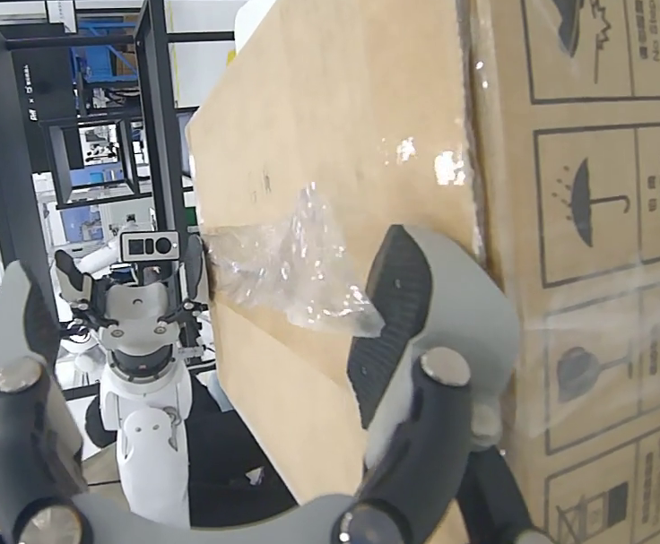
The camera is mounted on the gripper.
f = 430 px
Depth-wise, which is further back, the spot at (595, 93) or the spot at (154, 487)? the spot at (154, 487)
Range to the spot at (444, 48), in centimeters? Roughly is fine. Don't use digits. nine centimetres
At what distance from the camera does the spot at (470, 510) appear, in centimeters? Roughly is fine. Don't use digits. nine centimetres
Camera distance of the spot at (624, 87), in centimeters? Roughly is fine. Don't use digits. ten centimetres
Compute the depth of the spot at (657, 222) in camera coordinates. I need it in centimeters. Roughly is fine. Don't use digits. eleven centimetres
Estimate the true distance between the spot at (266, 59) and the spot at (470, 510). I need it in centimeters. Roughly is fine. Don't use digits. seventeen centimetres
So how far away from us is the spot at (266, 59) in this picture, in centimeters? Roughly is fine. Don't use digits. eighteen centimetres
